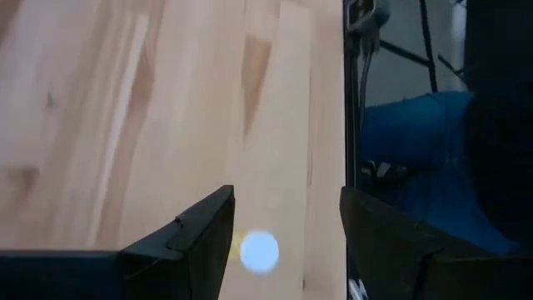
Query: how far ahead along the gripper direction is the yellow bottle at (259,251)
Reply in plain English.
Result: Roughly 105 millimetres ahead of the tips.
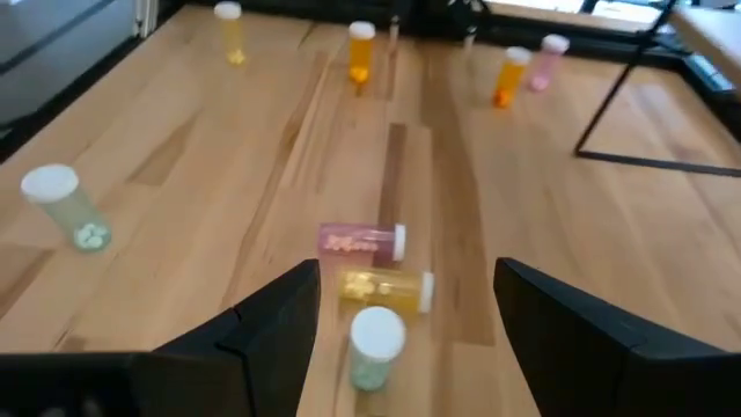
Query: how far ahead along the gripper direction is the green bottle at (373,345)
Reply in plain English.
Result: Roughly 46 millimetres ahead of the tips.
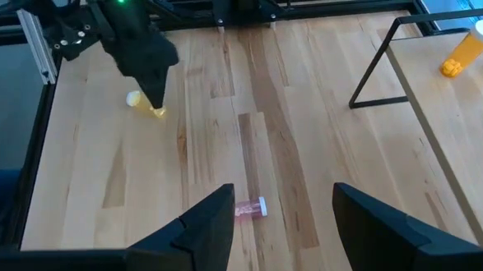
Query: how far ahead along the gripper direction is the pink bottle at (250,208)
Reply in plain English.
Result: Roughly 232 millimetres ahead of the tips.
